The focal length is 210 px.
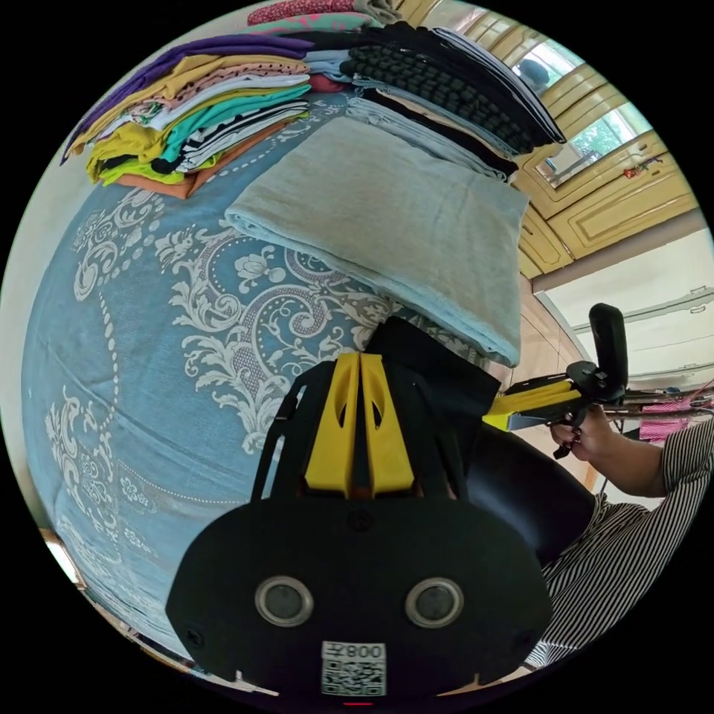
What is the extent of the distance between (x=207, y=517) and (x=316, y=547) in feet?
0.882

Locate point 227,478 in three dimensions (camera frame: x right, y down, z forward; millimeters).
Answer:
(-152, 132, 191)

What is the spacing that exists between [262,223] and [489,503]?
0.457m

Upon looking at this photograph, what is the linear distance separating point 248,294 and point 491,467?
0.389m

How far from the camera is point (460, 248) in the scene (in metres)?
0.238

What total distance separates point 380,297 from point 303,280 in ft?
0.314

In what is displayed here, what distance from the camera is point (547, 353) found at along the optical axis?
128.7 cm

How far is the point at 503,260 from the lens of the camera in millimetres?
263

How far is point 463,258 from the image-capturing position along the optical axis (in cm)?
23.6

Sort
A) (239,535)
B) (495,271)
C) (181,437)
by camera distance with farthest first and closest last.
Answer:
(495,271) → (181,437) → (239,535)

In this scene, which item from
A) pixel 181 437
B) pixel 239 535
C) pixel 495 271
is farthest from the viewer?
pixel 495 271

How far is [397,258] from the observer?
0.199 m

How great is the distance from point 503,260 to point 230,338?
1.314 feet

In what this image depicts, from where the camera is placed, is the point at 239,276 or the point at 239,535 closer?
the point at 239,535

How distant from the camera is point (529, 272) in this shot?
1.172 m

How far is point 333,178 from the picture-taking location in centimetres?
19.5

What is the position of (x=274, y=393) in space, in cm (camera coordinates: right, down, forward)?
(-9.2, 3.2, 21.4)

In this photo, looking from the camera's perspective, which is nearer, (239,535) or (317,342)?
(239,535)

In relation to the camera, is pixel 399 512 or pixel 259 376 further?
pixel 259 376

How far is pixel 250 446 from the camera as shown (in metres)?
0.202

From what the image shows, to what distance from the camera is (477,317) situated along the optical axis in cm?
21.5

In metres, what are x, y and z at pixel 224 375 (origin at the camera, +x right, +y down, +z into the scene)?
(-0.148, 0.013, 0.202)

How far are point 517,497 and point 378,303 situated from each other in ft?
1.127
